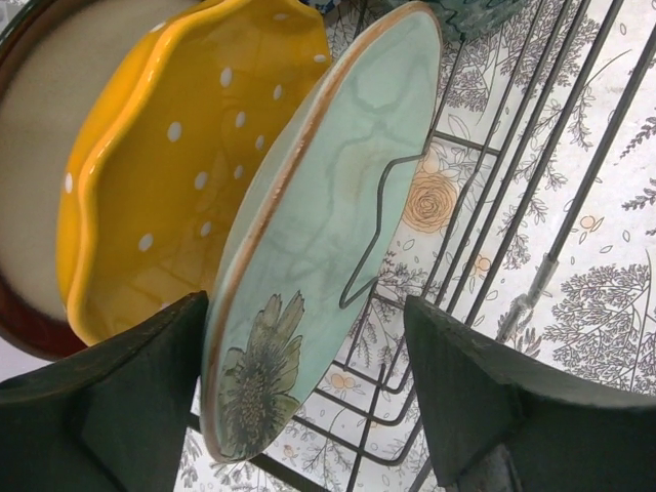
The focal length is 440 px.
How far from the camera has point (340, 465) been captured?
37.0cm

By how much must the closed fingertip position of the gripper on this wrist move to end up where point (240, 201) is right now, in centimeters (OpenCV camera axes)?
(-4.0, -4.5, 9.0)

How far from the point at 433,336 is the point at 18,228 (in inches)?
6.24

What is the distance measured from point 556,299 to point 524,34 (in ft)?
0.518

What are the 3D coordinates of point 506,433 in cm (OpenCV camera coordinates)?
(2.8, 3.0, 7.0)

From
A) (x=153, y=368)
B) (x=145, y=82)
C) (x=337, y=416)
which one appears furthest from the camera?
(x=337, y=416)

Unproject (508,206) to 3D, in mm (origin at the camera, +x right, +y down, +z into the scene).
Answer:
(111, -24, 274)

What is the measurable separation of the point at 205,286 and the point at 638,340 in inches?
10.16

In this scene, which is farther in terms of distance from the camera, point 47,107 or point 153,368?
point 47,107

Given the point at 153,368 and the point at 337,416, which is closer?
the point at 153,368

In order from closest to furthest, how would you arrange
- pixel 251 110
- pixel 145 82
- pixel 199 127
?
pixel 145 82 → pixel 199 127 → pixel 251 110

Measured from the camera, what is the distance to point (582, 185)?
0.845 feet

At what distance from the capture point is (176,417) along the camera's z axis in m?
0.106

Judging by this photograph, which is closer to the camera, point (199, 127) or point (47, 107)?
point (47, 107)

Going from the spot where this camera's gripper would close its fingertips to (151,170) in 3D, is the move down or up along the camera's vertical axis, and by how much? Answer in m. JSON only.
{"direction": "up", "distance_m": 0.049}

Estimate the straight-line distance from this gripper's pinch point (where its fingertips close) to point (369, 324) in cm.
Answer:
18.5

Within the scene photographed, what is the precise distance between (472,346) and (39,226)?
16.7 cm

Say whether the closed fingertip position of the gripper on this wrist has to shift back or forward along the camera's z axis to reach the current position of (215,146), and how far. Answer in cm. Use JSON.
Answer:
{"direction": "forward", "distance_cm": 5.0}

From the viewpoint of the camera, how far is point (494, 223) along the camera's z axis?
0.279 m

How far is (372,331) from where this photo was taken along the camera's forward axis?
0.327 meters

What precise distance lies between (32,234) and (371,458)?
301mm

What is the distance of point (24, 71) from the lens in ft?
0.478

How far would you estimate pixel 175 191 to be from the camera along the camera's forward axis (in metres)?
0.185

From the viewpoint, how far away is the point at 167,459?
10.0 centimetres

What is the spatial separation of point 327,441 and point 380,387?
0.249 feet

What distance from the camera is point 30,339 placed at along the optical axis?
0.591 ft

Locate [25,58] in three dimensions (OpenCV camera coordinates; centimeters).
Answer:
(-10.2, -6.3, 14.4)
